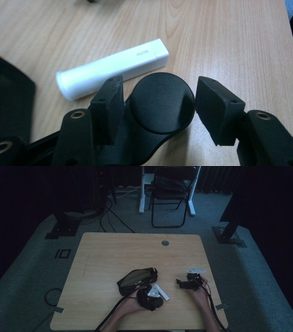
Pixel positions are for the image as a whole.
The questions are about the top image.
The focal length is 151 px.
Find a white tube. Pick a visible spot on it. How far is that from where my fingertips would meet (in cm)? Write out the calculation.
Where the fingertips would meet: pixel (159, 93), depth: about 11.4 cm
White tube: pixel (110, 68), depth: about 12.0 cm
Ahead = object depth - fingertip depth = 12.0 - 11.4 = 0.6 cm
Right of the fingertips: about -3.8 cm
Down from the fingertips: about -2.0 cm
Distance = sqrt(ahead^2 + right^2 + down^2) = sqrt(0.6^2 + (-3.8)^2 + (-2.0)^2) = 4.3 cm
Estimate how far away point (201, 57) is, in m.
0.146
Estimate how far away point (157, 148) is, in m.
0.101
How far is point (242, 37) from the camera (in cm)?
15.6
